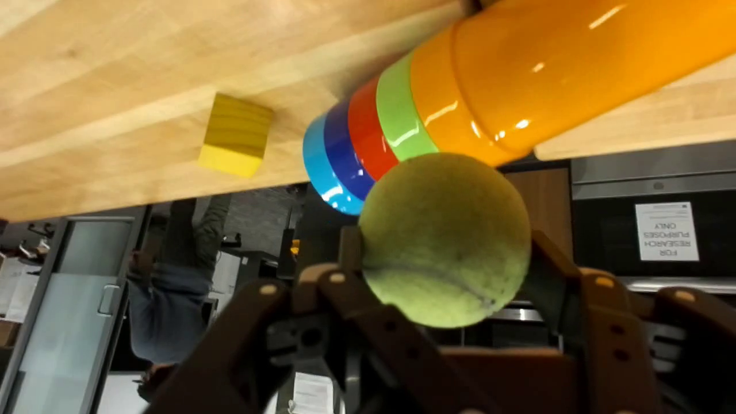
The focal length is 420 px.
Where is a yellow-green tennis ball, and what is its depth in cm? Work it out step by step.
Position in the image: (445, 241)
Endpoints: (438, 153), (454, 328)
Size in pixels = √((454 − 438)² + (328 − 153)²) = 176 px
Real size ≈ 6.0 cm
Distance from the camera = focal length × real size ÷ size in pixels = 420 × 6.0 ÷ 176 = 14.3 cm
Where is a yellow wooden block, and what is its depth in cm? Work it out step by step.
Position in the image: (236, 134)
Endpoints: (226, 173), (246, 101)
Size in pixels = √((246 − 226)² + (173 − 101)²) = 75 px
Real size ≈ 6.6 cm
Distance from the camera = focal length × real size ÷ size in pixels = 420 × 6.6 ÷ 75 = 37.0 cm
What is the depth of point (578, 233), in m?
2.127
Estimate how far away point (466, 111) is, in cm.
21.5
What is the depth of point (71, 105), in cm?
39.8
